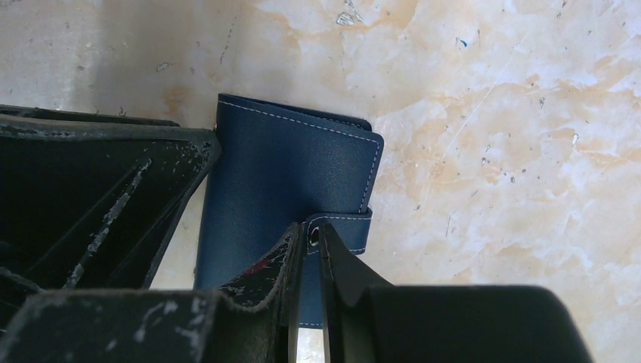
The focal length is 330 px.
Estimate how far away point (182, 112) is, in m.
0.153
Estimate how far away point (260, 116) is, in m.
0.150
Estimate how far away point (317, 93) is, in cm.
15.7
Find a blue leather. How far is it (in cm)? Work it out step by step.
Location: (292, 174)
Endpoints: (206, 190), (371, 213)
Size in pixels = √((371 - 206)² + (213 - 190)²) = 167 px
Actual size ≈ 8.1 cm
Distance = focal length · actual size / size in pixels = 330 · 8.1 / 167 = 16.0 cm
